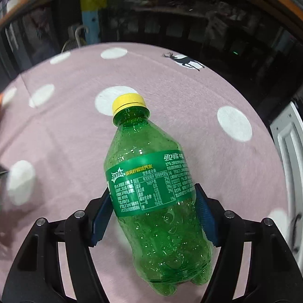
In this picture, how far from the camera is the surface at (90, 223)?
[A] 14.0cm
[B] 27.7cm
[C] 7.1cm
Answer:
[C]
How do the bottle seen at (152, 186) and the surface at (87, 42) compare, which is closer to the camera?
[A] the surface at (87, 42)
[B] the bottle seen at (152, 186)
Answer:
[B]
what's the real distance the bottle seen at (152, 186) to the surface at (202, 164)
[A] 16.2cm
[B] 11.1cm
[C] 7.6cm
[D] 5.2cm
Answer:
[B]
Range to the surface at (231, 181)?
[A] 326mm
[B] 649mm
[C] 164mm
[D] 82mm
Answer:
[C]
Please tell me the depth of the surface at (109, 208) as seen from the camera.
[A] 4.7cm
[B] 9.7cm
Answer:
[B]
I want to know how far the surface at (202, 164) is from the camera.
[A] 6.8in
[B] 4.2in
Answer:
[A]
